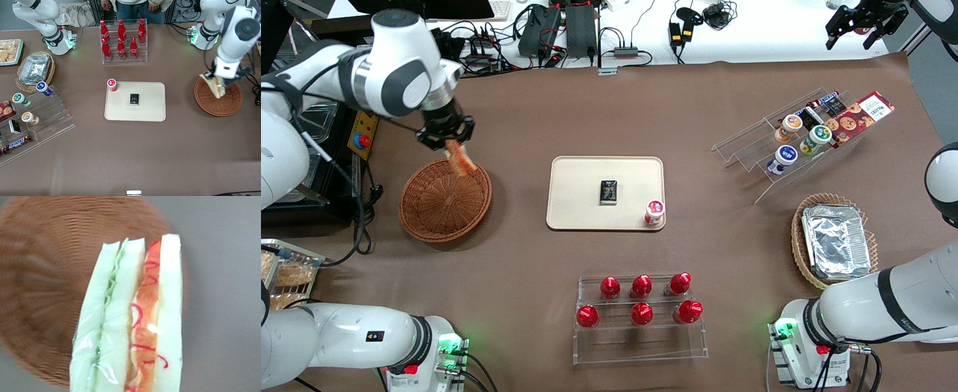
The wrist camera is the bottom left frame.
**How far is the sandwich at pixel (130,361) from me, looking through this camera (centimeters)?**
11.7 centimeters, roughly.

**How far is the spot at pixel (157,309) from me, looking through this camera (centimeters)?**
13.0 centimeters, roughly.

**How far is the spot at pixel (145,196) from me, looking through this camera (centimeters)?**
43.1 centimeters, roughly.

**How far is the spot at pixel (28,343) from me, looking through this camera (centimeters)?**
45.9 centimeters, roughly.

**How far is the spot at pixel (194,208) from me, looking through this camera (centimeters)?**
41.7 centimeters, roughly.

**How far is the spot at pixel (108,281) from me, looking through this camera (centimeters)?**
14.8 centimeters, roughly.

